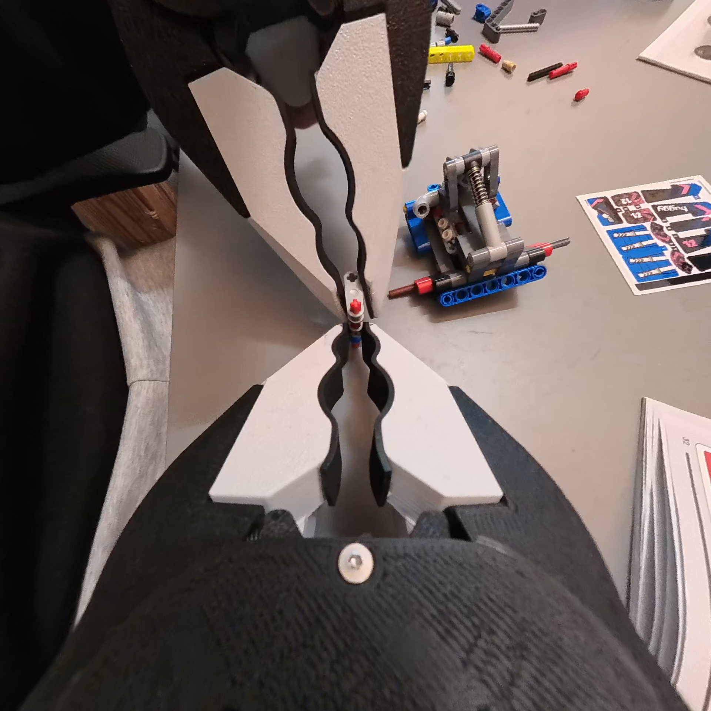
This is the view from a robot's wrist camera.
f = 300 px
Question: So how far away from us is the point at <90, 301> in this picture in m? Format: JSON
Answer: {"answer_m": 0.226}

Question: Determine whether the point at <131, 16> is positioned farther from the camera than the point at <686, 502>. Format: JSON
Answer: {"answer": false}

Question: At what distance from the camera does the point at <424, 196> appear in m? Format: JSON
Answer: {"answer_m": 0.163}

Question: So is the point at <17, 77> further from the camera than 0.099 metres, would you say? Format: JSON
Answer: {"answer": true}

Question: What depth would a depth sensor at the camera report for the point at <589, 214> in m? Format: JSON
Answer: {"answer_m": 0.195}

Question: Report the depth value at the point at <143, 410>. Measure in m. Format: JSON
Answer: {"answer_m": 0.205}

